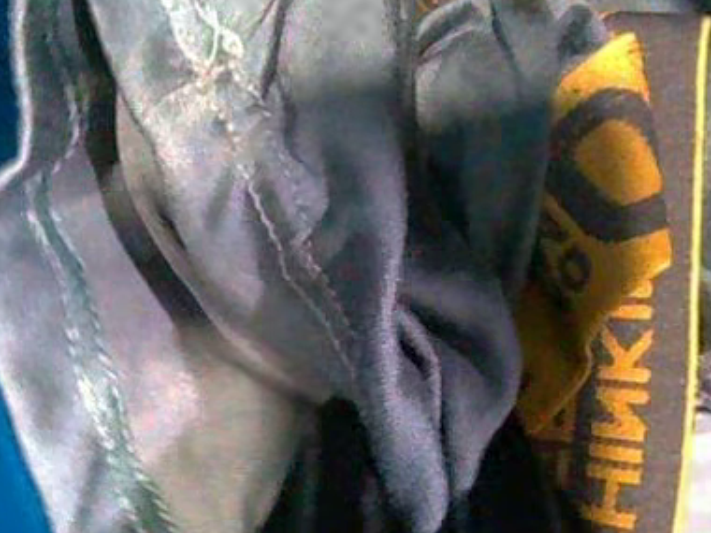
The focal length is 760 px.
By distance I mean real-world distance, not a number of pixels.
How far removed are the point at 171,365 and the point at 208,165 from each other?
0.107 ft

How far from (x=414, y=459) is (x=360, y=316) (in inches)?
0.60

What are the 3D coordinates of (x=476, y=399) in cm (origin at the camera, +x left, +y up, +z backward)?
(-1.3, -1.5, -8.2)

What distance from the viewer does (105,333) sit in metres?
0.11

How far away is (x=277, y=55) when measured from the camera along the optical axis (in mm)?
98

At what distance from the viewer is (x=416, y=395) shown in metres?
0.07

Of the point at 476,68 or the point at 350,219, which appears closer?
the point at 350,219

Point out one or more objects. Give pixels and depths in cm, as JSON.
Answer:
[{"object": "yellow-and-black waistband", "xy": [603, 292], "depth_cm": 10.1}]

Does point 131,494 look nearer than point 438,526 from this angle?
No

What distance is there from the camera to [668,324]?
0.10 metres

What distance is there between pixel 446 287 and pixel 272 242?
21 mm

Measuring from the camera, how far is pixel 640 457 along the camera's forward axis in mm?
101

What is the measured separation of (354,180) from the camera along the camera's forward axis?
0.282ft

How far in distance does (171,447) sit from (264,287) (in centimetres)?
3.6

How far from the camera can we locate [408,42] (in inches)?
3.66

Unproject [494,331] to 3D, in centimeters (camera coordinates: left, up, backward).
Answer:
(-1.5, -0.7, -8.3)

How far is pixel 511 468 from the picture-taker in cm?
7.8

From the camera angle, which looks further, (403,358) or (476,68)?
(476,68)
